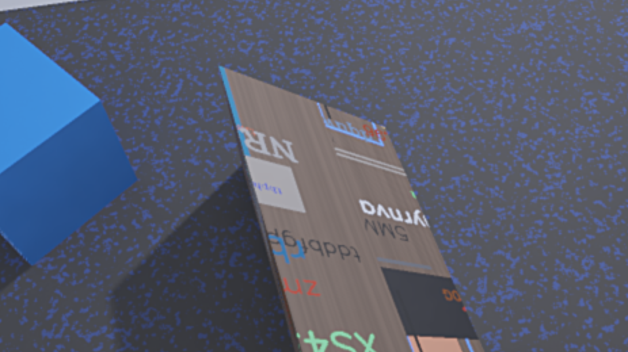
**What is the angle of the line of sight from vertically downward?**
about 33°

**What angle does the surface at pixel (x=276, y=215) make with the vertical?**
about 46°

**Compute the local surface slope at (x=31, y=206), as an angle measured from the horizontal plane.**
about 90°

